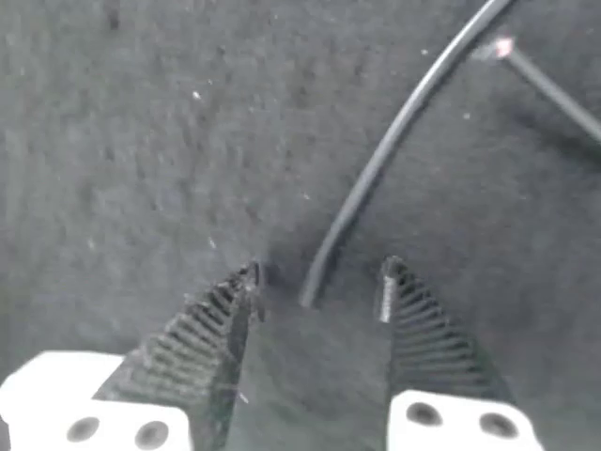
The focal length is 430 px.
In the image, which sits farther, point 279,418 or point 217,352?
point 279,418

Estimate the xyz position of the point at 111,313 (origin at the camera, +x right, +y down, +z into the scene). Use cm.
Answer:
(-5.6, 2.9, 13.2)

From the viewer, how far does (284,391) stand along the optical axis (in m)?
0.134

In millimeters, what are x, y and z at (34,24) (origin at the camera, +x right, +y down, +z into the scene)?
(-67, -50, 110)

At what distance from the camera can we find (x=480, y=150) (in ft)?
0.364

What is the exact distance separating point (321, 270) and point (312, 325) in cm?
1.8

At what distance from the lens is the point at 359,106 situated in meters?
0.110

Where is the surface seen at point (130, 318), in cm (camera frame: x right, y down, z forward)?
(-5.1, 3.1, 13.2)

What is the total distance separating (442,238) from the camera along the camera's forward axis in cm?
11.8

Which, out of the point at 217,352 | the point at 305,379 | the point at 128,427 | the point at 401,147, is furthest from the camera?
the point at 305,379

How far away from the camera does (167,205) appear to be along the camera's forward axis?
12.1cm

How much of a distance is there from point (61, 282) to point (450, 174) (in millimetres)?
117

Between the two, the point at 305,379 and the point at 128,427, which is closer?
the point at 128,427

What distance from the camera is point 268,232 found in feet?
0.396

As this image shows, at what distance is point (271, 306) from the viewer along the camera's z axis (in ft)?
0.416

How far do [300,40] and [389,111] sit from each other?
29 mm

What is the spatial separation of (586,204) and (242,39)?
0.325ft

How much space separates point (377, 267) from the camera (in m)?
0.121

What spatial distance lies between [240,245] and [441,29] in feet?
0.251

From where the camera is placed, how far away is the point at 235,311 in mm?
104

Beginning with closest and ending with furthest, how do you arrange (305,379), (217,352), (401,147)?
(217,352)
(401,147)
(305,379)

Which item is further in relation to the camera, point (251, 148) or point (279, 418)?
point (279, 418)

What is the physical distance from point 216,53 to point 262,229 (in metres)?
0.048
